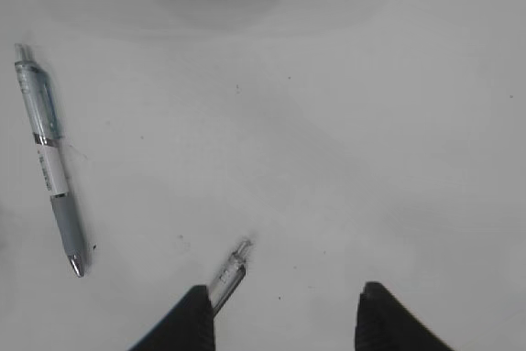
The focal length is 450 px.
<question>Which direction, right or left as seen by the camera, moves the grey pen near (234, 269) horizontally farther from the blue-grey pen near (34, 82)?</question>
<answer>right</answer>
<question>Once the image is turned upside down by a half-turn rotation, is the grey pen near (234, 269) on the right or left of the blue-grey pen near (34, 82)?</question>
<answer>left</answer>
